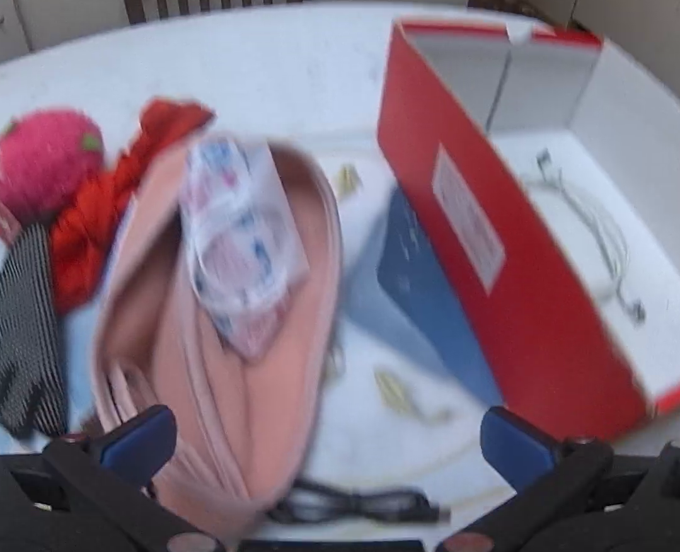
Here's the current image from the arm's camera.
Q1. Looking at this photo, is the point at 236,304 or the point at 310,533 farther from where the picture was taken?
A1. the point at 236,304

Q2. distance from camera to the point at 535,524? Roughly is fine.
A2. 6 centimetres

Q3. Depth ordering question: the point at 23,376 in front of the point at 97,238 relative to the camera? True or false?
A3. true

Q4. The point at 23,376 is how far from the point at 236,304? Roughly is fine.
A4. 13 centimetres

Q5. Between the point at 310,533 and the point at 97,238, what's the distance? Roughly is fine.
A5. 21 centimetres

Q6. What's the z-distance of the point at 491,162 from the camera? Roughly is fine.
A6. 20 centimetres

